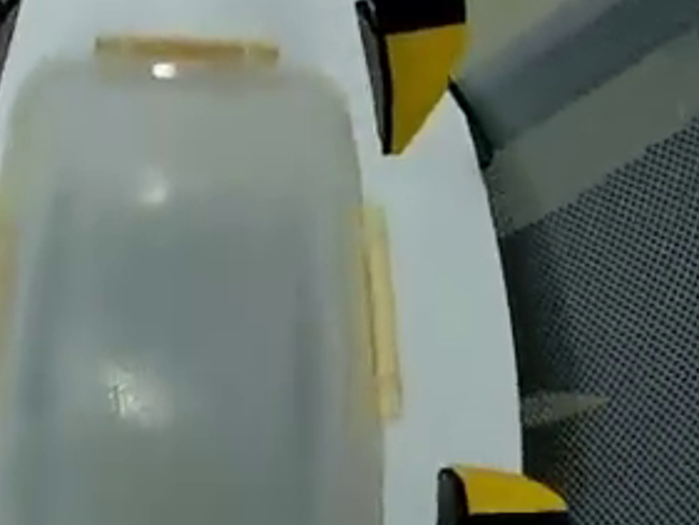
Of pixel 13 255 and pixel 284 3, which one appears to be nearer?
pixel 13 255

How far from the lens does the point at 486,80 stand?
0.294 m

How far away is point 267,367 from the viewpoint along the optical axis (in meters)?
0.203

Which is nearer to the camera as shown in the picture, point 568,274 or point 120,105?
point 120,105

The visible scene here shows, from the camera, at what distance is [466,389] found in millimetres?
230

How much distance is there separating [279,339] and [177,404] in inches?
1.88

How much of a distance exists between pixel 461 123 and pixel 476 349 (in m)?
0.127

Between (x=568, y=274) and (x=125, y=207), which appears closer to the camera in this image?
(x=125, y=207)

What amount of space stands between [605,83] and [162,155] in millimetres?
234

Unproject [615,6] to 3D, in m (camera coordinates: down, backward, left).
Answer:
(-0.126, -0.231, -0.152)

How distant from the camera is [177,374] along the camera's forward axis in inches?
7.45

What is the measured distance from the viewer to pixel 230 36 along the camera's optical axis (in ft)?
0.844

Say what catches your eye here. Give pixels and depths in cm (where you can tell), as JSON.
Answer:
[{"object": "container", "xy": [167, 337], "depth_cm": 19.3}, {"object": "mesh chair", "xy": [657, 299]}]

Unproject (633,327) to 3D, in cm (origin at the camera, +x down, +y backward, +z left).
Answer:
(3.5, -25.1, -15.5)

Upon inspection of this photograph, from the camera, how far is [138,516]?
0.166 meters

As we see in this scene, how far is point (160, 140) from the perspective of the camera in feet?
0.727

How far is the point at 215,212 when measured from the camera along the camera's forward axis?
0.218 m

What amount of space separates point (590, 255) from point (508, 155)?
0.076 metres
